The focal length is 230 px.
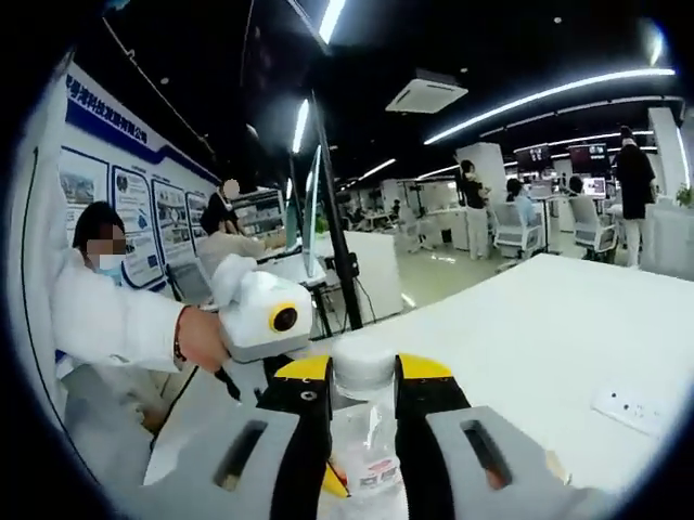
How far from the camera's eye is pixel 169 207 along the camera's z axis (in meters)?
2.233

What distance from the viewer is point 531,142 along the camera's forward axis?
3.583 metres

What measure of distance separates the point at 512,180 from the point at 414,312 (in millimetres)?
2586

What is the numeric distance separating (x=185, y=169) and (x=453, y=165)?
577.5cm

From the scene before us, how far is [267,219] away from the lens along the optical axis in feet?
15.812

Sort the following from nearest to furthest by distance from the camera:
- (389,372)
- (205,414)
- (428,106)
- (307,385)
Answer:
1. (307,385)
2. (389,372)
3. (205,414)
4. (428,106)

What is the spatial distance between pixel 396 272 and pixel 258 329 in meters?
1.913

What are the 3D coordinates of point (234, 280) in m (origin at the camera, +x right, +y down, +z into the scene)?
(-0.096, 0.021, 0.158)

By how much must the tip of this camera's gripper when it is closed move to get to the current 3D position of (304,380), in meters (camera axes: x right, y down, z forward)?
(-0.033, -0.005, -0.049)

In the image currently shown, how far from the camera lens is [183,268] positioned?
50.21 inches

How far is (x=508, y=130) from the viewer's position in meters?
4.007

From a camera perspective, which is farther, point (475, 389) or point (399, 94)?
point (399, 94)

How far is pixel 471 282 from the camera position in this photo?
2.507 meters

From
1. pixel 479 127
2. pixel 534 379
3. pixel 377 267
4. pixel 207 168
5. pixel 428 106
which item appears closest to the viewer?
pixel 534 379

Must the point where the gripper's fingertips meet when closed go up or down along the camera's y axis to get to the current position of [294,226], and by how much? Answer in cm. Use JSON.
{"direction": "up", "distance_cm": 20.9}

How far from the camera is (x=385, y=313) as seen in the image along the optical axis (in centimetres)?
201.2

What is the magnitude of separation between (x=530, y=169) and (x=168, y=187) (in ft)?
16.461

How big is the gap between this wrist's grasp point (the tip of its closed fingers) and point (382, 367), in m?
0.024

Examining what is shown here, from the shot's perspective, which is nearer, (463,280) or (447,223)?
(463,280)

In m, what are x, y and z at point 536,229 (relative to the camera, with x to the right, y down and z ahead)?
(2.157, -0.289, 2.162)

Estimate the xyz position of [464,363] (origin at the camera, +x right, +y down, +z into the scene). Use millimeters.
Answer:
(169, 177, 307)

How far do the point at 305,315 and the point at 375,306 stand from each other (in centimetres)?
186.5

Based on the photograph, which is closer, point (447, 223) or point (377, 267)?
point (377, 267)

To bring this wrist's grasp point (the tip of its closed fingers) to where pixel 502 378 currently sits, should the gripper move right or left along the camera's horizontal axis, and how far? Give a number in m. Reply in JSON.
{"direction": "right", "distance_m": 0.196}

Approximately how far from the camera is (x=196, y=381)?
0.319 metres

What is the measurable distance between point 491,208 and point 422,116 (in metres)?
2.331

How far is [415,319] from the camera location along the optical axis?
19.49 inches
